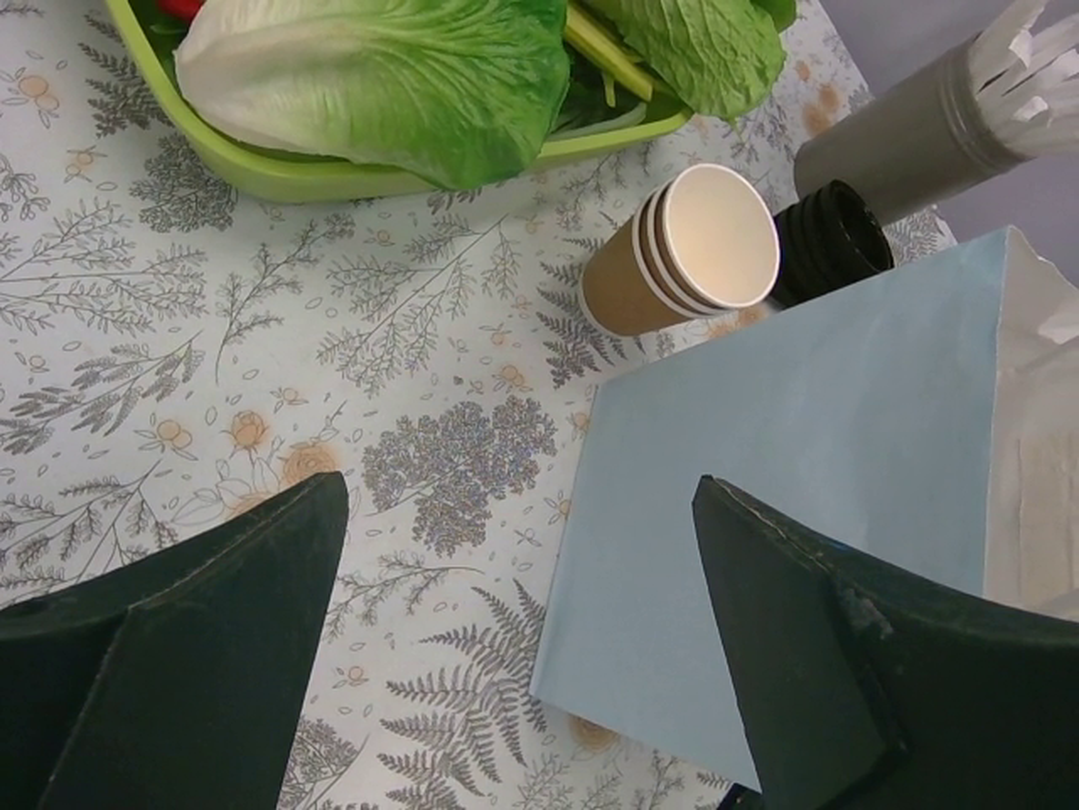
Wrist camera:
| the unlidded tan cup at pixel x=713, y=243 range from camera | 380 mm |
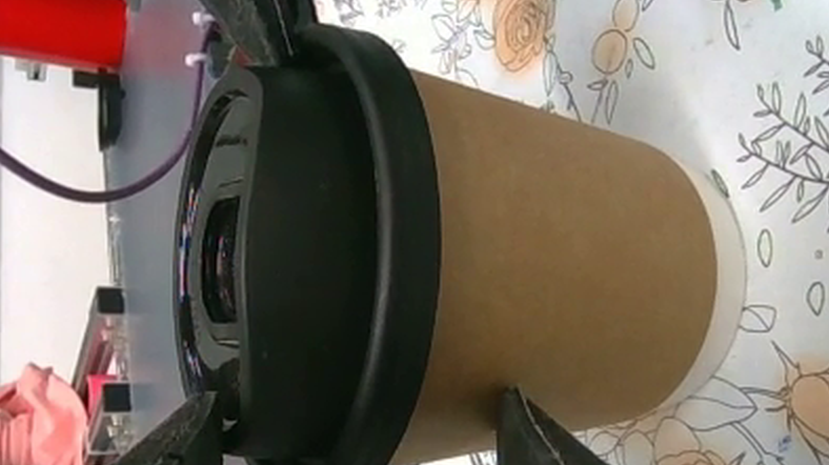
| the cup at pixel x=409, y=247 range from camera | 122 mm |
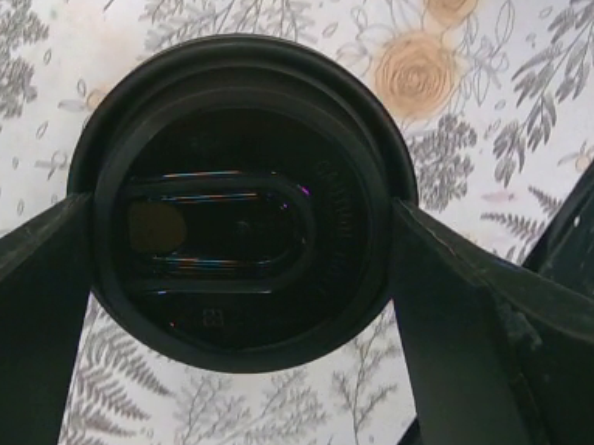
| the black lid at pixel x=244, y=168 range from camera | 138 mm |
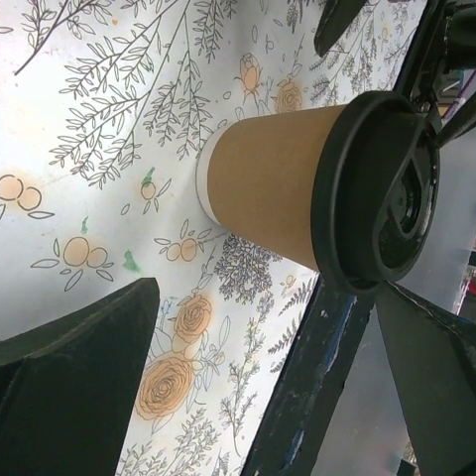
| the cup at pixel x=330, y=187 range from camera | 141 mm |
